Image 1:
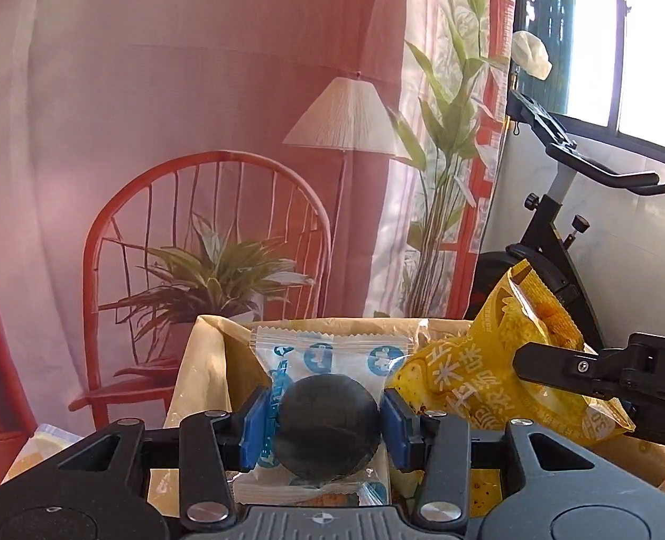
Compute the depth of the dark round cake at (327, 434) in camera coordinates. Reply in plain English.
Looks like 11.7 centimeters.
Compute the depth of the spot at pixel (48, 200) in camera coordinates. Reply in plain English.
The depth is 37.8 centimeters.
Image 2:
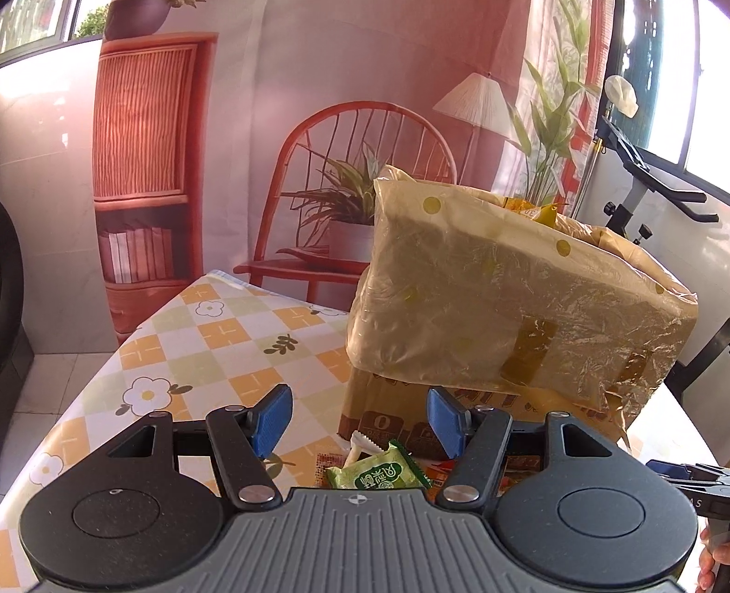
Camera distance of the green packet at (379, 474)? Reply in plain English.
About 23.3 centimeters.
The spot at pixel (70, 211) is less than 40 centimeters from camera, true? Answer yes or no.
no
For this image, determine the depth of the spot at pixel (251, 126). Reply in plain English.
Somewhere near 51.4 centimeters.
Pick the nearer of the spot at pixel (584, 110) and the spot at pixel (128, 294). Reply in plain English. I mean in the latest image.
The spot at pixel (128, 294) is nearer the lens.
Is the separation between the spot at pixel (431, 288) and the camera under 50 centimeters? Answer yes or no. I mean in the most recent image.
yes
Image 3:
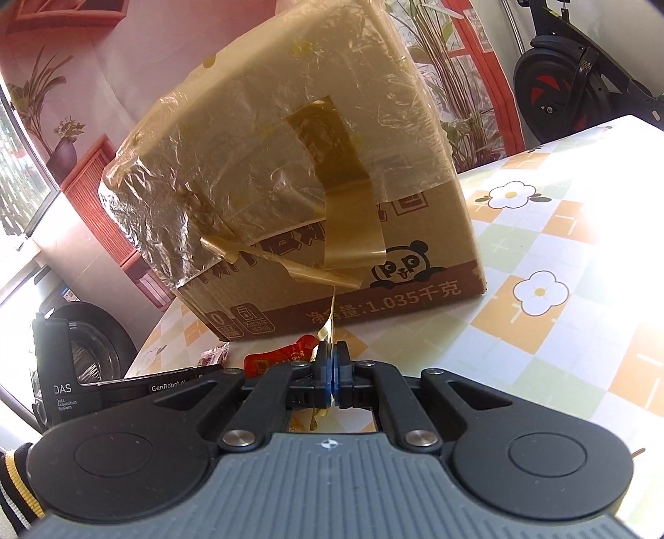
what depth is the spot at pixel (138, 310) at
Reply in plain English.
It's 110.3 centimeters away.
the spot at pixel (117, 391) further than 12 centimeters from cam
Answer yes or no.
yes
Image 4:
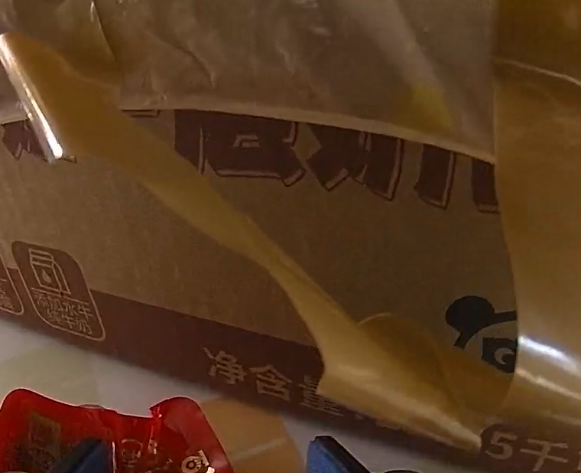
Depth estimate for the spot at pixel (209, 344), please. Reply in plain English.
About 16.9 centimeters.
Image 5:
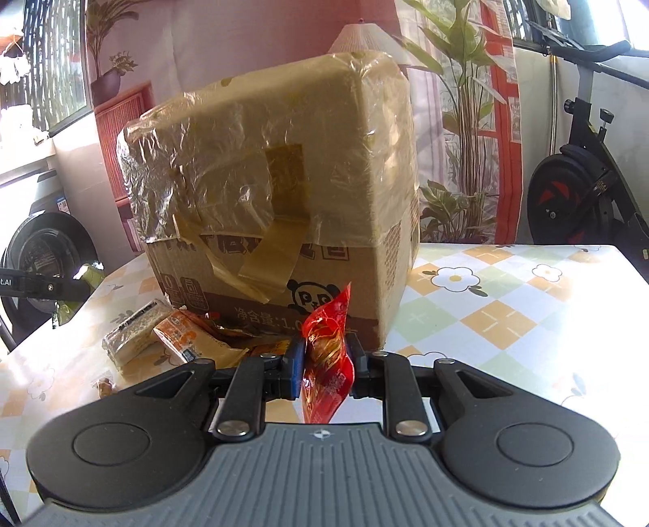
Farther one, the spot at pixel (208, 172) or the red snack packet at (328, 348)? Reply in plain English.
the spot at pixel (208, 172)
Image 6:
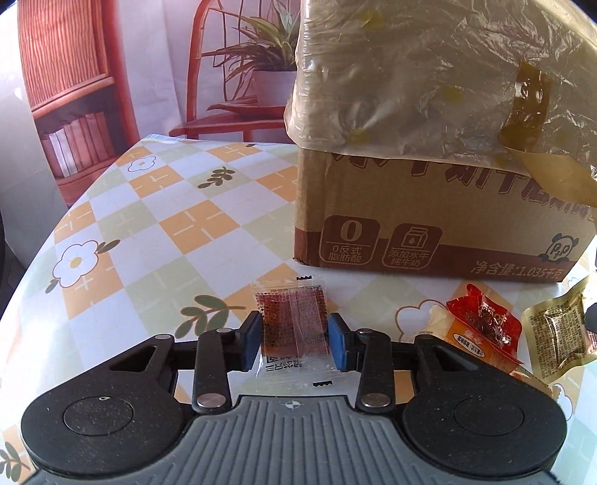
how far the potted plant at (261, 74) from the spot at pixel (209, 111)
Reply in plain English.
About 13.0 centimeters.
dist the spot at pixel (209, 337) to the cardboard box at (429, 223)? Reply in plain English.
Straight line: 14.2 centimeters.
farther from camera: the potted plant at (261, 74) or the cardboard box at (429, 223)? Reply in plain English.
Looks like the potted plant.
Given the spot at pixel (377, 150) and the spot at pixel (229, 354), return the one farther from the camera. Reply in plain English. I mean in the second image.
That's the spot at pixel (377, 150).
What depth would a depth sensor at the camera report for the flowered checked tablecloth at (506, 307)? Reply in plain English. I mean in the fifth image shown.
It's about 25.5 centimeters away.
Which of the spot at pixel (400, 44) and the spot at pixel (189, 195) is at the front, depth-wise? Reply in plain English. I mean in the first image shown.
The spot at pixel (189, 195).
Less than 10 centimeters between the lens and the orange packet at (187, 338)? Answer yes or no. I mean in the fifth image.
no
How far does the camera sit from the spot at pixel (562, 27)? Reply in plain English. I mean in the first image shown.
I'd estimate 123.3 centimeters.
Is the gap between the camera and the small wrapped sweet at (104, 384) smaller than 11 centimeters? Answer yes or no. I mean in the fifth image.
no
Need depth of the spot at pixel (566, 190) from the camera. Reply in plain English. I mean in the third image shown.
Depth: 23.2 centimeters.
